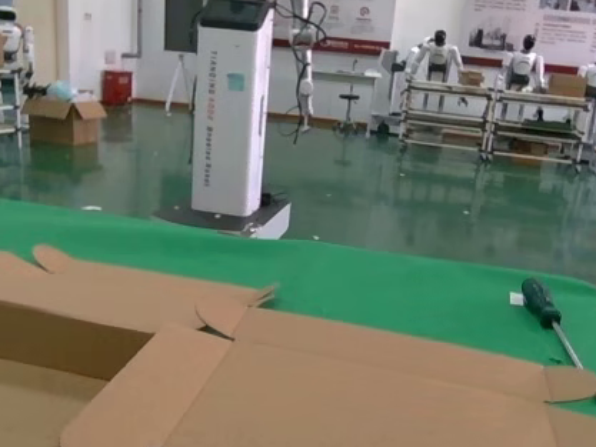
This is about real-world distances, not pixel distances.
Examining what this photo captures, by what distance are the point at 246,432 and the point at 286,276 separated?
36.2 centimetres

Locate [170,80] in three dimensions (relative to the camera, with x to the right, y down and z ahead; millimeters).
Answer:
(-1560, -1757, 6986)

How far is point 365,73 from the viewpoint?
638.8cm

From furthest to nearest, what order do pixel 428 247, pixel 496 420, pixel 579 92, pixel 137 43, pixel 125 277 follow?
pixel 137 43, pixel 579 92, pixel 428 247, pixel 125 277, pixel 496 420

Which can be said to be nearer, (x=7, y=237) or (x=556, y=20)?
(x=7, y=237)

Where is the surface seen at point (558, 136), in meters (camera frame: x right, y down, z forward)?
(2.705, -0.907, 5.700)

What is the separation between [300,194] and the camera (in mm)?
4147

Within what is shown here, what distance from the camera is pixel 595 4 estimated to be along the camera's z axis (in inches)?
228.89

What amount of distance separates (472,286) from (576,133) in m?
5.681

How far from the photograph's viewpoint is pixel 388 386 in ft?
1.463

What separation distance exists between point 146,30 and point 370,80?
282.8 cm

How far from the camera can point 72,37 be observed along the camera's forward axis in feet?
20.823

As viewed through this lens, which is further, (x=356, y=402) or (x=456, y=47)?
(x=456, y=47)

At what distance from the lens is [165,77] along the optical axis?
22.986 ft

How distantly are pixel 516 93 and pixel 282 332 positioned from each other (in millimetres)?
5724

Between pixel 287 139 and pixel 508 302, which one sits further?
pixel 287 139

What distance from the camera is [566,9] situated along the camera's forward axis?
19.308 feet

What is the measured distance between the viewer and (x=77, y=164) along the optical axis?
449.4cm

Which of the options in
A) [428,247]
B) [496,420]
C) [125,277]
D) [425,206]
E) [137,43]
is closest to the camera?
[496,420]

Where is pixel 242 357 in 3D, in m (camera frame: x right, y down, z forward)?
(-0.046, 0.111, 0.463)

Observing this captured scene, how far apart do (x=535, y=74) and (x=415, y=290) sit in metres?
5.636

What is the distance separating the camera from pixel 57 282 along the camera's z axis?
611mm

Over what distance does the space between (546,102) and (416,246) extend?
3.233m
